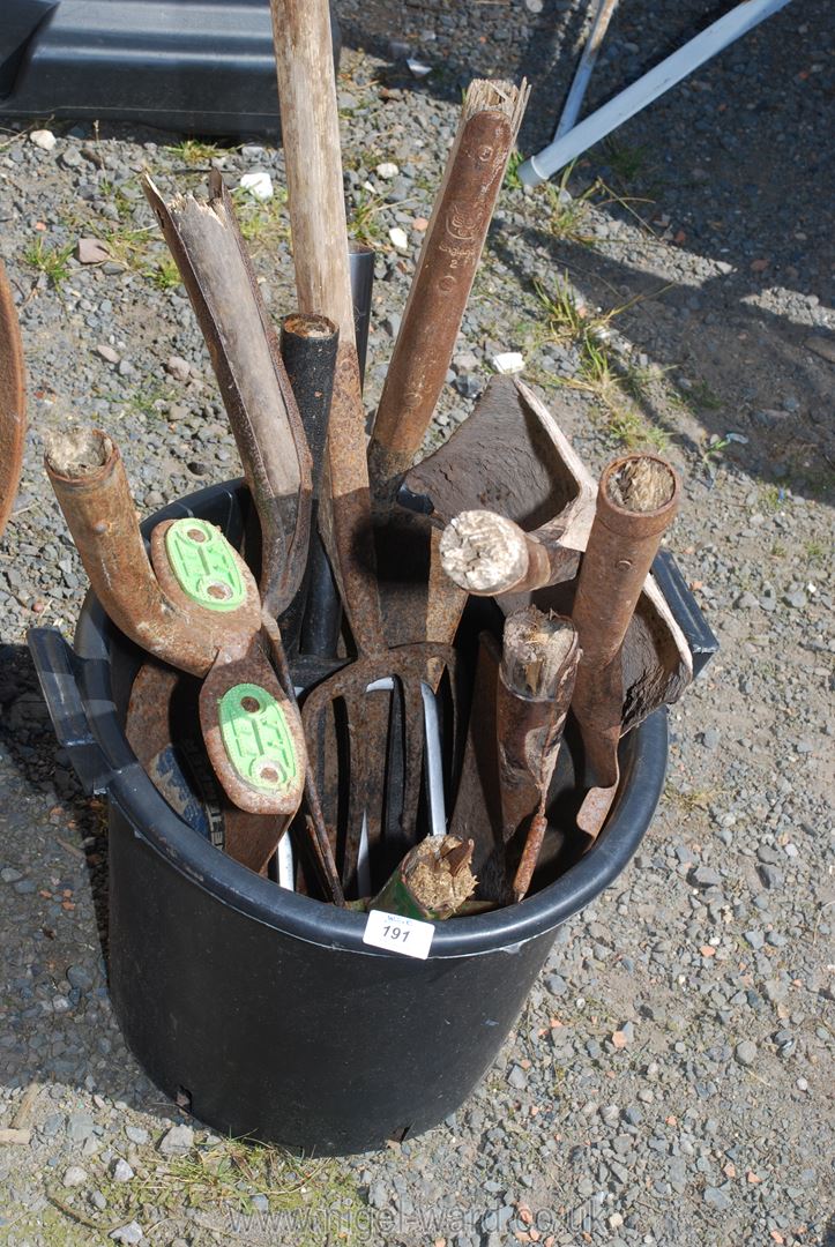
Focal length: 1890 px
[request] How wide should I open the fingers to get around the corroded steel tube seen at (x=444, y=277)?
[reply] 34 millimeters
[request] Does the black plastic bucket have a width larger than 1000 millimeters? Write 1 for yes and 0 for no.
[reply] 0
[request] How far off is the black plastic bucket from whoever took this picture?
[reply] 1183 millimeters
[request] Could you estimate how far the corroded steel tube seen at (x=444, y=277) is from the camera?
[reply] 1188 millimeters
